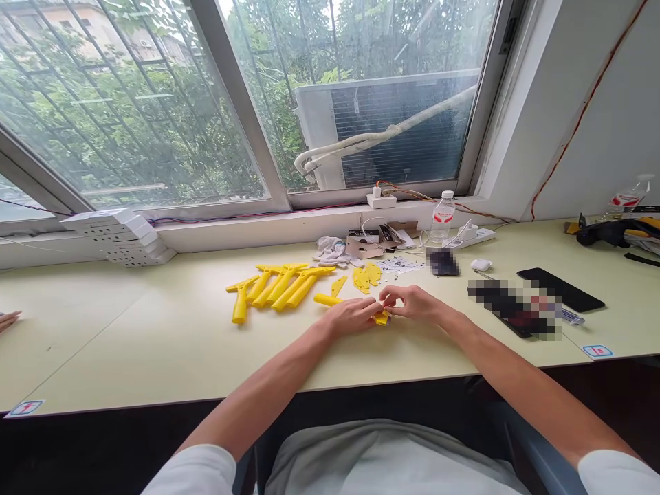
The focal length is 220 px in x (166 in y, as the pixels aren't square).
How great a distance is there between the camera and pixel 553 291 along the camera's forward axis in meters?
0.469

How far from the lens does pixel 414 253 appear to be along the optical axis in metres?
0.677

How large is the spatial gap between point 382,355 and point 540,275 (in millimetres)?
494

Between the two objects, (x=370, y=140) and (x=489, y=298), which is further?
(x=370, y=140)

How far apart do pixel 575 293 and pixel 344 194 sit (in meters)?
0.756

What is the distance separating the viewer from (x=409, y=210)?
759mm

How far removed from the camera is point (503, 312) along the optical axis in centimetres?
42.5

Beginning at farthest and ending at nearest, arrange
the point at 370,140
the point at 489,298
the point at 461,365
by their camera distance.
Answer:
the point at 370,140 → the point at 489,298 → the point at 461,365

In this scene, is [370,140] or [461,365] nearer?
[461,365]

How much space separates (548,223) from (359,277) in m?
0.803

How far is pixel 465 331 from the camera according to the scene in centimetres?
35.1

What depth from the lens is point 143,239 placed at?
2.590ft

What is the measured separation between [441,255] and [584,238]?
1.369 ft

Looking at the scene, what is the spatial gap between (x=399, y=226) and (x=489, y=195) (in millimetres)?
342

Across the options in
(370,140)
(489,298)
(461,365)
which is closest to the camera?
(461,365)

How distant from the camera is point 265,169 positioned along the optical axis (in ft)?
2.369

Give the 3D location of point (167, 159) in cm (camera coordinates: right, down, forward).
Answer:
(-96.4, -69.5, 142.2)

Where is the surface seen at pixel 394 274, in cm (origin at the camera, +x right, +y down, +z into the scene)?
(18.4, 10.0, 60.4)

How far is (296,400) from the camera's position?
43.08 inches

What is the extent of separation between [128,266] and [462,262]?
3.756ft

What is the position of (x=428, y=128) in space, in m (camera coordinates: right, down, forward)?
(0.319, -0.511, 0.681)

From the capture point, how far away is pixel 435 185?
2.657 ft
